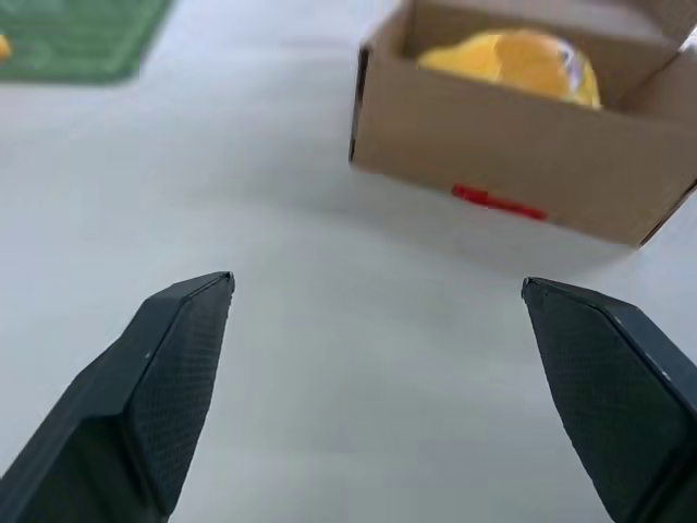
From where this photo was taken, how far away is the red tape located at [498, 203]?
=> 219mm
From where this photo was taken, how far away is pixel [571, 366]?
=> 82mm
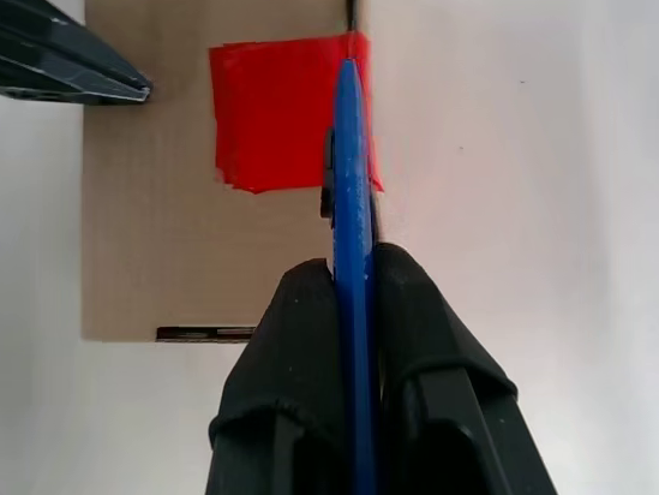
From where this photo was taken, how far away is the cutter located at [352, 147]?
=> 87mm
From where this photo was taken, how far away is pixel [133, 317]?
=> 143mm
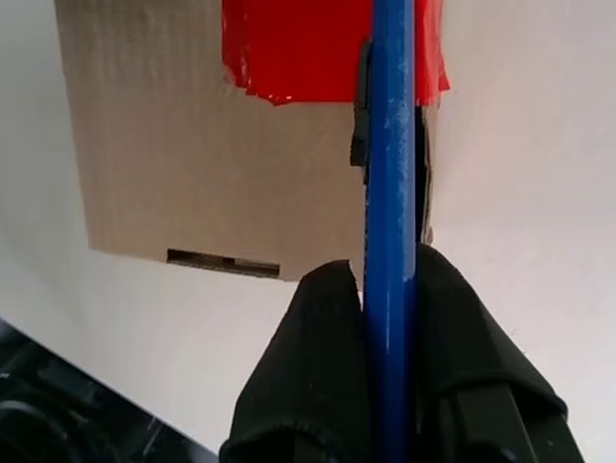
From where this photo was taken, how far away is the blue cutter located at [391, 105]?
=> 79mm
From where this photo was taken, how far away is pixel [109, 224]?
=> 148mm
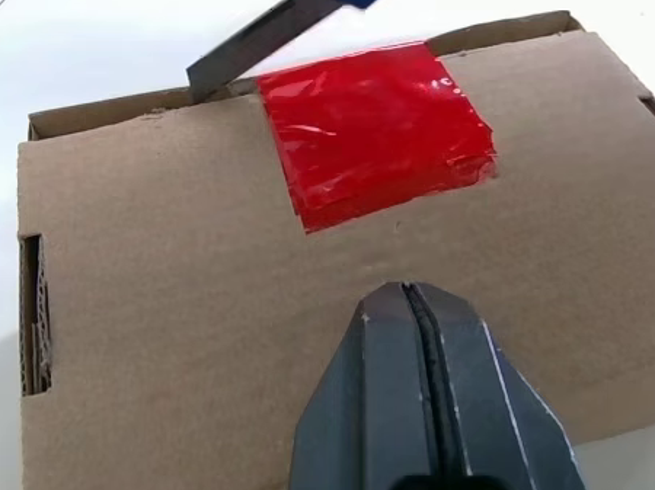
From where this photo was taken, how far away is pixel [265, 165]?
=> 126mm
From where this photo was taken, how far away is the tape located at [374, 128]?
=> 129mm
